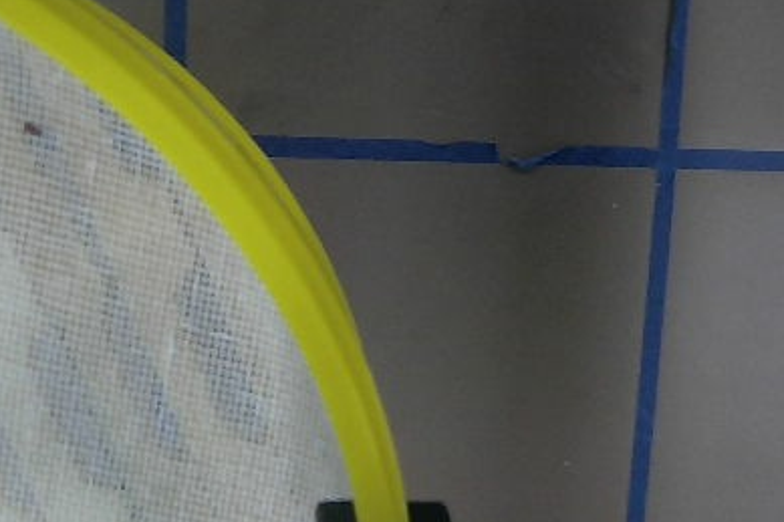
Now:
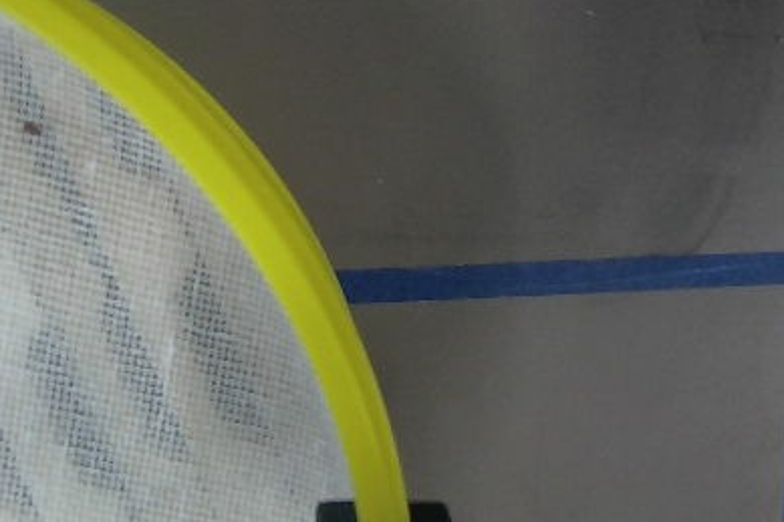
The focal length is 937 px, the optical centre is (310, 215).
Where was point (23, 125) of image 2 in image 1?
moved
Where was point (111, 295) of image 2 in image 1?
moved
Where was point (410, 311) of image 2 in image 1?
out of view
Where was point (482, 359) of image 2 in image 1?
out of view
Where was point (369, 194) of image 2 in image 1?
out of view
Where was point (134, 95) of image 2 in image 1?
moved
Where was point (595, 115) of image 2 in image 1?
hidden
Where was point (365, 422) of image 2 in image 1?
moved
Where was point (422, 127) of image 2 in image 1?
out of view
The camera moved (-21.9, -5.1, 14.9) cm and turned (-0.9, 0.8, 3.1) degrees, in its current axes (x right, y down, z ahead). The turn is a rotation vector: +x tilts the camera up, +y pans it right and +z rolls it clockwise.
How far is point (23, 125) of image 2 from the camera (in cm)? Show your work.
Same point in image 1: it moved, so can't triangulate
Estimated depth ~ 16.8 cm
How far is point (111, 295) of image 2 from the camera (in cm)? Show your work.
Same point in image 1: it moved, so can't triangulate
Estimated depth ~ 17.6 cm
